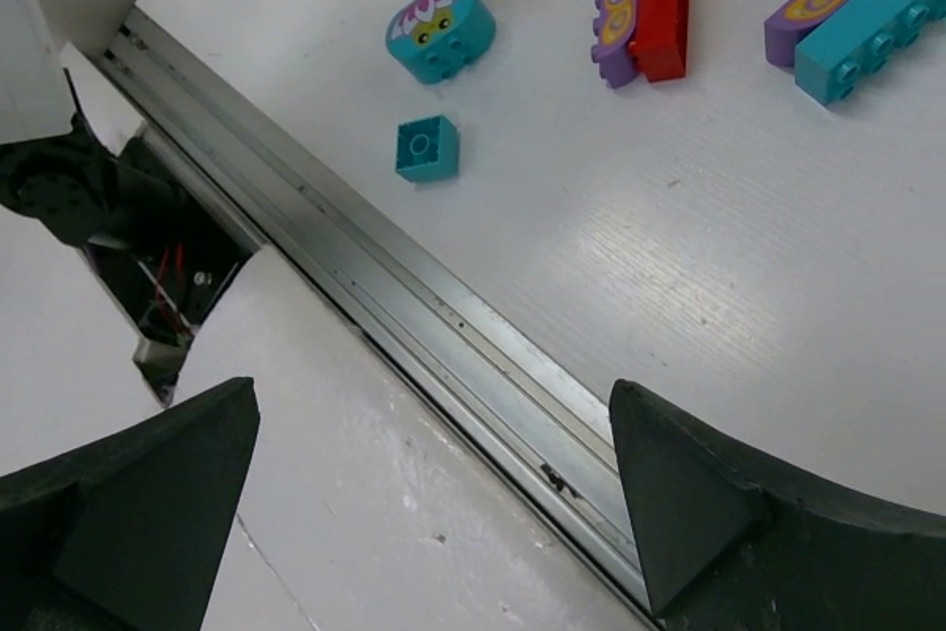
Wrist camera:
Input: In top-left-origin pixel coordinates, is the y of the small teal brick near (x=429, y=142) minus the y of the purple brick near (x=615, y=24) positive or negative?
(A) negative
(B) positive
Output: (B)
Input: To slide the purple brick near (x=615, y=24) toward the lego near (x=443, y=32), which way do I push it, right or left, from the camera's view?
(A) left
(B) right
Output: (A)
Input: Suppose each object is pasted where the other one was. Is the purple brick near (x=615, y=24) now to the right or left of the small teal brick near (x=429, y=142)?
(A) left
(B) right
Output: (A)
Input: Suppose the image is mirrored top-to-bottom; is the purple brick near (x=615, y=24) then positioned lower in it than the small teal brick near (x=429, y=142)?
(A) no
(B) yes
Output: (B)
